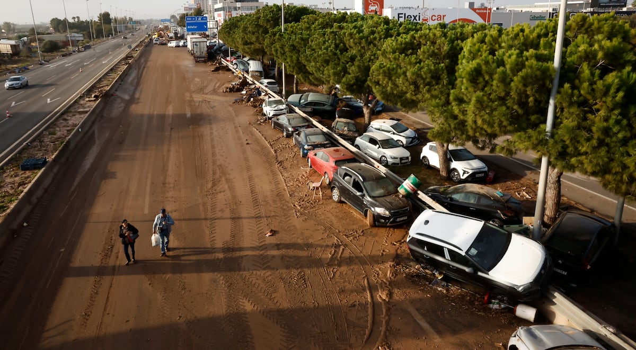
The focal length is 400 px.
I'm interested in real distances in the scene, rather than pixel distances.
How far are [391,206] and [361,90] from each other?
10.3m

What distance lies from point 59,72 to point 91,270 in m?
53.8

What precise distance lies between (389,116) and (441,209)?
17401 mm

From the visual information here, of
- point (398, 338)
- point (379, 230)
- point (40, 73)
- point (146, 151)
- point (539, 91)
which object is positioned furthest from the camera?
point (40, 73)

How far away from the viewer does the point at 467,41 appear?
11.9 meters

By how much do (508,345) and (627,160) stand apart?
15.0ft

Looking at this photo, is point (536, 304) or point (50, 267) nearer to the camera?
point (536, 304)

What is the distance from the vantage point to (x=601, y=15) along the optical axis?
9.88m

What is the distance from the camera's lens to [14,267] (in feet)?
34.8

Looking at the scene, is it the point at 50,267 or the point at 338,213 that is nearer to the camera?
the point at 50,267

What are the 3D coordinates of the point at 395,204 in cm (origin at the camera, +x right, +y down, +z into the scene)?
(241, 90, 1253)

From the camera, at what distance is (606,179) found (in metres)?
8.89

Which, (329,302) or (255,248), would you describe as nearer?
(329,302)

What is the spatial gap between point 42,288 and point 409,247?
357 inches

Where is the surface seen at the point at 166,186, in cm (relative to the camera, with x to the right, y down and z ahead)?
(-598, 44, 1591)

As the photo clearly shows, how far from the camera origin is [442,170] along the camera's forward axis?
17562mm

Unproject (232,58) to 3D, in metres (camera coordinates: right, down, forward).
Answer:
(-10.84, -14.86, 51.50)

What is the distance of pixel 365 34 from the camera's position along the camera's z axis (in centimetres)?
1991

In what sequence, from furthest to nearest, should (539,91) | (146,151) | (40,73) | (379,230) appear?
(40,73) > (146,151) > (379,230) > (539,91)

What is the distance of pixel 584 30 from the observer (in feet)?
32.9

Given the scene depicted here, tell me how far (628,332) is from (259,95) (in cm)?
2842

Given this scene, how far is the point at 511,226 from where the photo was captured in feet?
38.4

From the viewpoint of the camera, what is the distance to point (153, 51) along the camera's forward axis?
77375 millimetres
